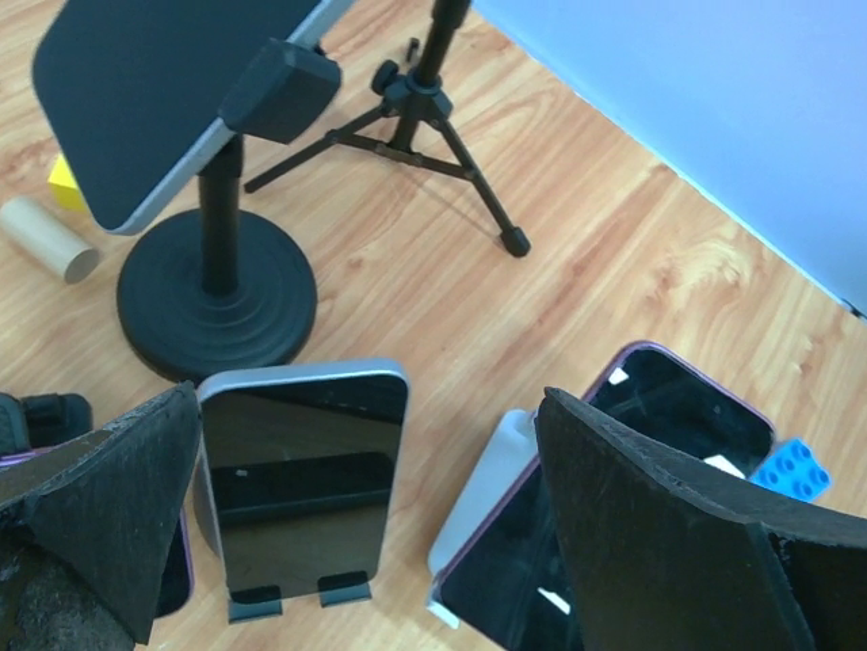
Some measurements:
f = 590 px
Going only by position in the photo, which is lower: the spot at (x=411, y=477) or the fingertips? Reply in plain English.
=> The spot at (x=411, y=477) is lower in the photo.
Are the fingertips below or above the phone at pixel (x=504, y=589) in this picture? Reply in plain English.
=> In the picture, the fingertips are above the phone at pixel (x=504, y=589).
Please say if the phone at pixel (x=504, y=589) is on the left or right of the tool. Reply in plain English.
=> To line up with the phone at pixel (x=504, y=589), the gripper must shift right.
